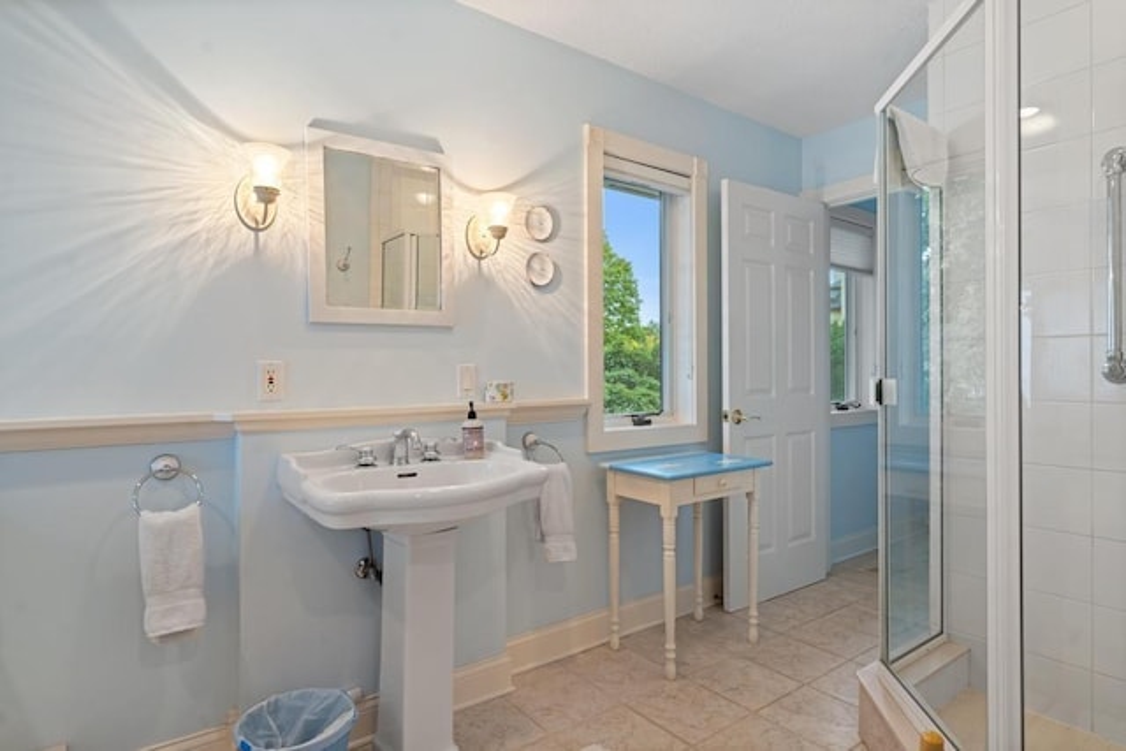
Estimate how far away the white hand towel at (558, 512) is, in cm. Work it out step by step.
Edges: (554, 463), (559, 562)
Real size: about 37.8 cm
Apparent size = sqrt((559 - 554)^2 + (562 - 463)^2) = 99 px
Focal length: about 610 px
Depth = focal length * real size / apparent size = 610 * 37.8 / 99 = 232.9 cm
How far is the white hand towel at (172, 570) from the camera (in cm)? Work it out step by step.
Edges: (169, 510), (176, 634)
Real size: about 32.5 cm
Apparent size = sqrt((176 - 169)^2 + (634 - 510)^2) = 124 px
Depth = focal length * real size / apparent size = 610 * 32.5 / 124 = 159.9 cm
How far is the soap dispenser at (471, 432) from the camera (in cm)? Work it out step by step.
Edges: (471, 400), (474, 457)
Real size: about 19.3 cm
Apparent size = sqrt((474 - 471)^2 + (457 - 400)^2) = 57 px
Depth = focal length * real size / apparent size = 610 * 19.3 / 57 = 206.5 cm
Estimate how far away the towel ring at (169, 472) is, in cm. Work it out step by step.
Edges: (132, 491), (203, 491)
Real size: about 19.5 cm
Apparent size = 203 - 132 = 71 px
Depth = focal length * real size / apparent size = 610 * 19.5 / 71 = 167.5 cm
